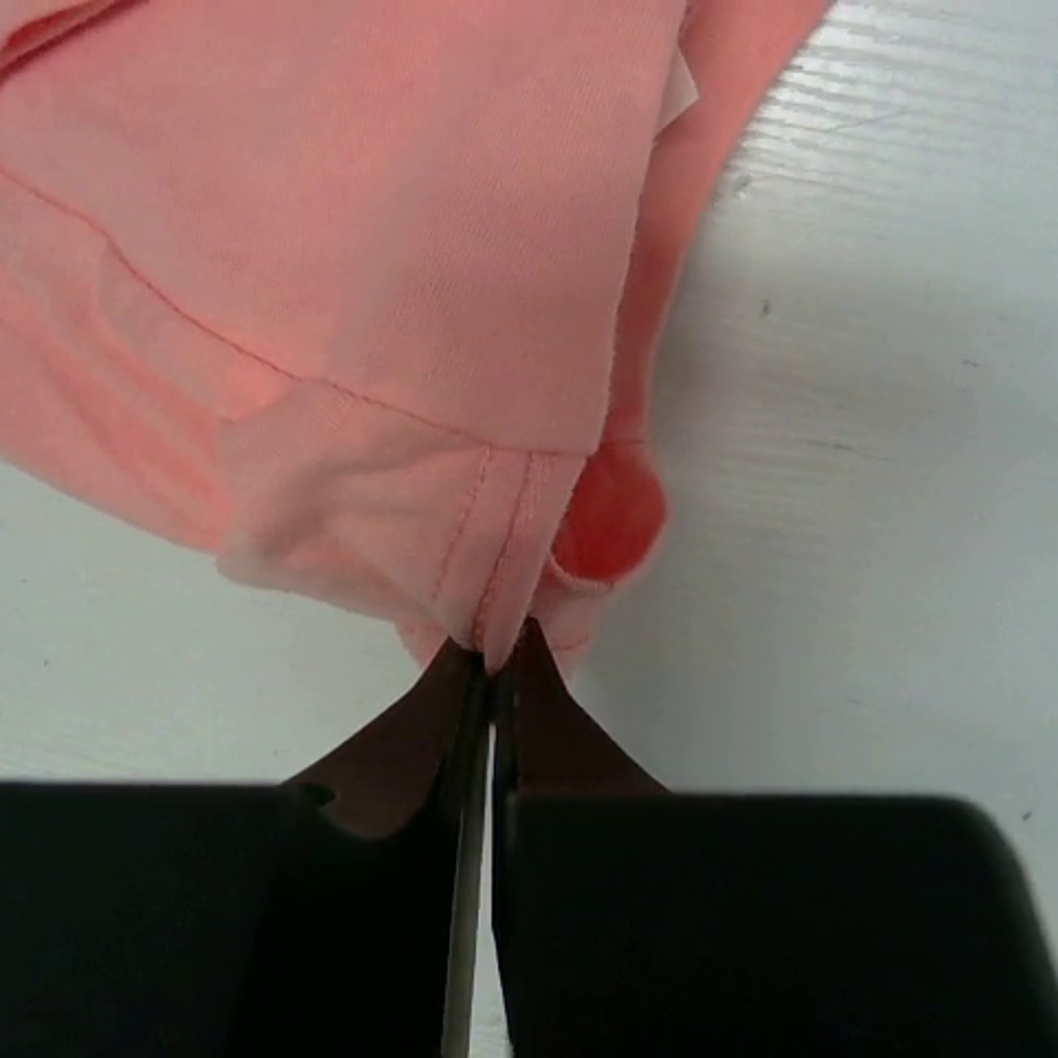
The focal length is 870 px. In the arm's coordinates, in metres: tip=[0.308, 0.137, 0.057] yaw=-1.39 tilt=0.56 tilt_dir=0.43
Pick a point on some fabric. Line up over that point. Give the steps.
Fabric: pixel (300, 281)
Going straight down, the gripper lands at: (541, 546)
Gap right in the picture ≈ -0.038 m
Gap up in the picture ≈ 0.058 m
Picture right, in the arm's axes = (cos(yaw), sin(yaw)) = (cos(-1.39), sin(-1.39)) = (0.180, -0.984)
Picture up, in the arm's axes = (-sin(yaw), cos(yaw)) = (0.984, 0.180)
Move = gap right · picture right + gap up · picture up = -0.038 · (0.180, -0.984) + 0.058 · (0.984, 0.180) = (0.050, 0.048) m
Goal = tip + move = (0.308, 0.137) + (0.050, 0.048) = (0.358, 0.185) m
Distance to move = √(0.050² + 0.048²) = 0.069 m
Lined up to begin with (within 0.02 m)? 0.069 ≥ 0.02, so no
